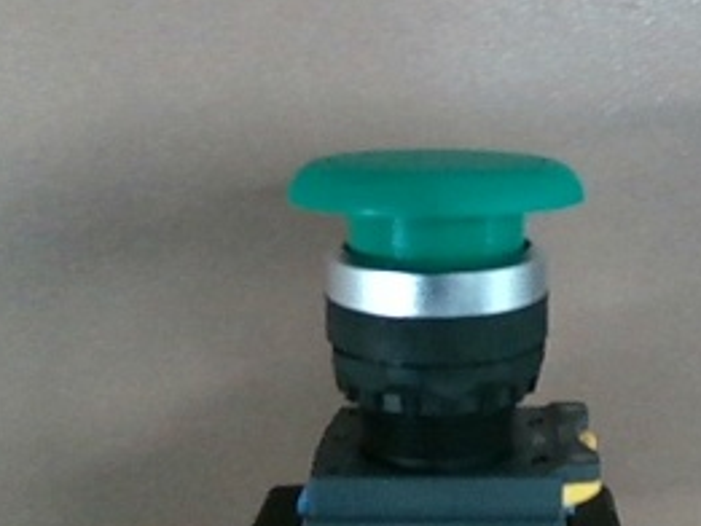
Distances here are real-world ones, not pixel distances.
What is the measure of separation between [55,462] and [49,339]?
25mm

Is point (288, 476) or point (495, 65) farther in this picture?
point (288, 476)

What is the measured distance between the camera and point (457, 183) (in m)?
0.13

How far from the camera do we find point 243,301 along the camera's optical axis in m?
0.21

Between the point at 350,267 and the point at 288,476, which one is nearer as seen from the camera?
the point at 350,267

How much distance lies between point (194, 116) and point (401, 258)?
0.295 feet

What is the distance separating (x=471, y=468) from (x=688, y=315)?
0.283 ft

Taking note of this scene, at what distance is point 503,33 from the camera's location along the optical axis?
0.638ft

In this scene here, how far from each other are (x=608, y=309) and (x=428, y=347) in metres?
0.09

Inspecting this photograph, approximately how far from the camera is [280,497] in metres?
0.16

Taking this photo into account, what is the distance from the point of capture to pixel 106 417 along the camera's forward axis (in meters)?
0.22

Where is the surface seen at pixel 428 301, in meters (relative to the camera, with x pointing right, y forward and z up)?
(0.010, 0.126, -0.005)

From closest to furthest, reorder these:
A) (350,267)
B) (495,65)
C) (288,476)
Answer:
(350,267)
(495,65)
(288,476)

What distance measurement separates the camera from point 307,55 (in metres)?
0.20

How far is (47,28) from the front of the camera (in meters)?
0.21

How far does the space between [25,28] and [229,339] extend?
0.07m

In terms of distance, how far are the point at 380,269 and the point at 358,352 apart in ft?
0.04

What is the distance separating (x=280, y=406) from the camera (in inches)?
8.47

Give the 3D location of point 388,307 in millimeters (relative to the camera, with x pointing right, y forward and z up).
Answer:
(5, 127, -5)

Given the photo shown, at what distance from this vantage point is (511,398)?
13.3 cm

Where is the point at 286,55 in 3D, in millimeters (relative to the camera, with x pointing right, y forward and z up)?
(-12, 201, 40)

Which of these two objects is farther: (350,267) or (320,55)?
(320,55)

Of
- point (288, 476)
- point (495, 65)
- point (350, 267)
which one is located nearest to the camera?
point (350, 267)
